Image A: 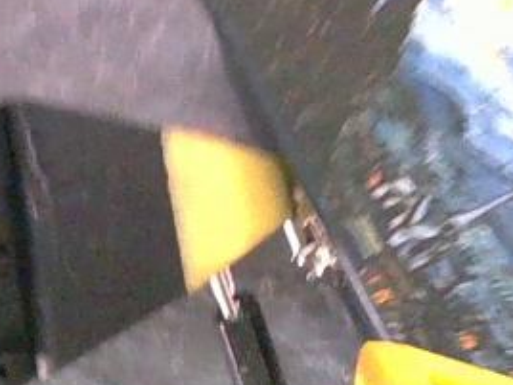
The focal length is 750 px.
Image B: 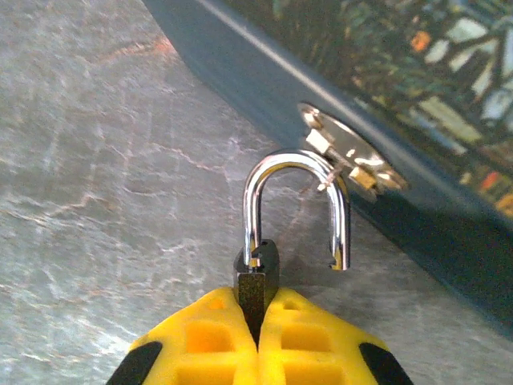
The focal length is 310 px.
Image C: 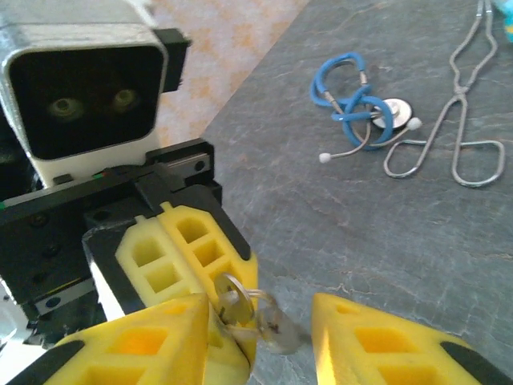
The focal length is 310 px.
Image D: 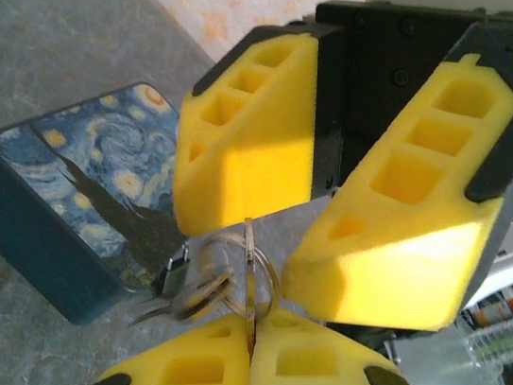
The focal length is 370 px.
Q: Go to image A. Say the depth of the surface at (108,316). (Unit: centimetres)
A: roughly 15.6 cm
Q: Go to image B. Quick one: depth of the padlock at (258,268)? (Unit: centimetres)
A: roughly 8.3 cm
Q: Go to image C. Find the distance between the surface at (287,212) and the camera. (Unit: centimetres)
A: roughly 39.9 cm
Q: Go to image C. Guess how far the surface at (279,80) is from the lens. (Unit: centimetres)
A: roughly 55.3 cm
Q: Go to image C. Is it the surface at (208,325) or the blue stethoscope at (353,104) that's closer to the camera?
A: the surface at (208,325)
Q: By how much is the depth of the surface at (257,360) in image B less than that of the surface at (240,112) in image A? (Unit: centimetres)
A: 19.1 cm
